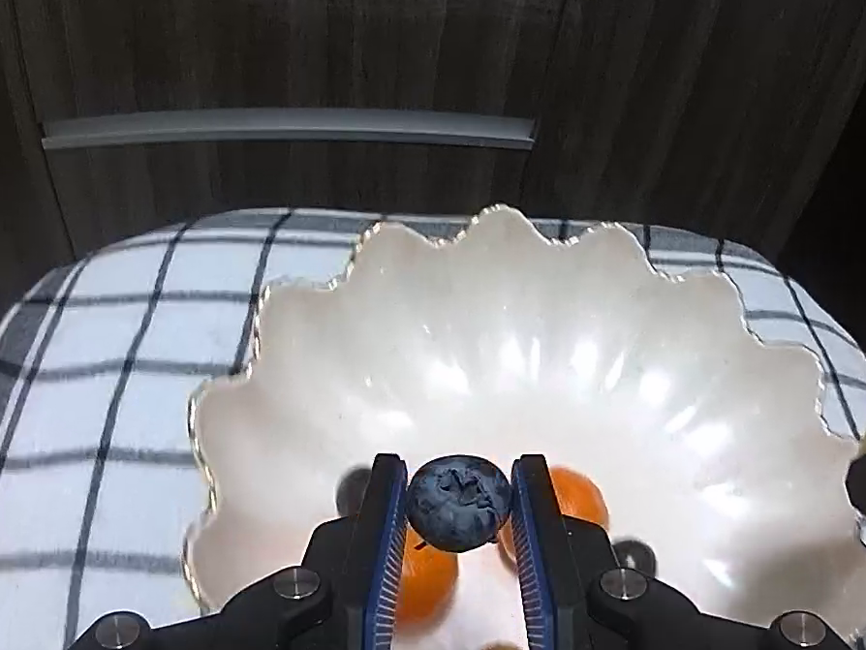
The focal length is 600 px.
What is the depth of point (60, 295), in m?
0.306
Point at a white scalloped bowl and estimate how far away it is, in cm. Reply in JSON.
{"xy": [500, 341], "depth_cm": 30.7}
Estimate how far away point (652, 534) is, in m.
0.256
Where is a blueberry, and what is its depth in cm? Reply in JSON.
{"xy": [456, 499], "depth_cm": 11.3}
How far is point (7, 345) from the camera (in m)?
0.270
